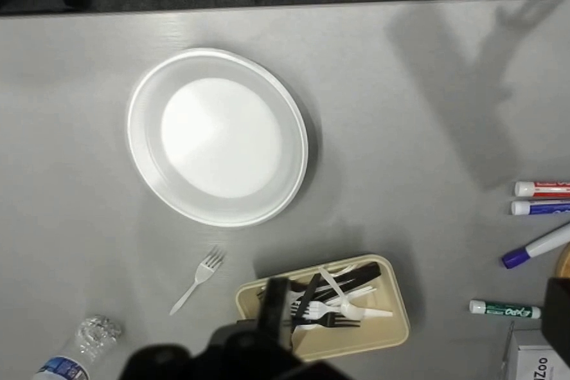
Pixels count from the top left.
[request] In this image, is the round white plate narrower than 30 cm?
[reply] yes
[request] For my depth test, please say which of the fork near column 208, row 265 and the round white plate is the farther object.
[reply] the fork
